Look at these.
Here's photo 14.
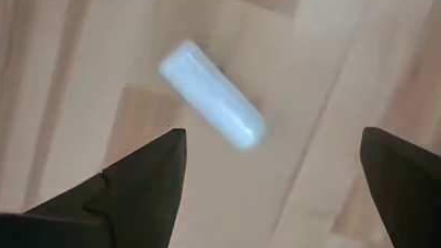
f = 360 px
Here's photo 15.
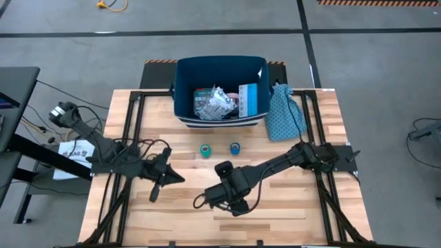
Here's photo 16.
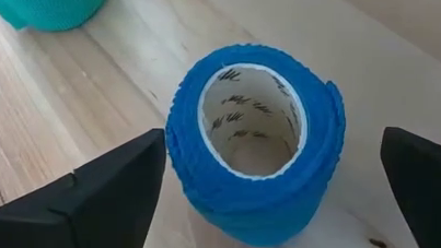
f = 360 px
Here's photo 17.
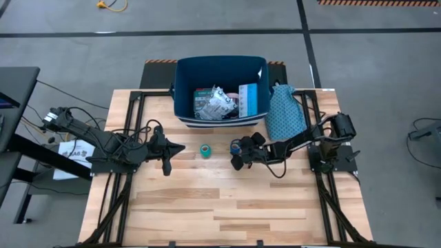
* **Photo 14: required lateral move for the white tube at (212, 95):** left
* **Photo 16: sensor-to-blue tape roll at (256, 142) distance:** 13.9cm
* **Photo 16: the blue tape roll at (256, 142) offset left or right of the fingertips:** 0.5cm left
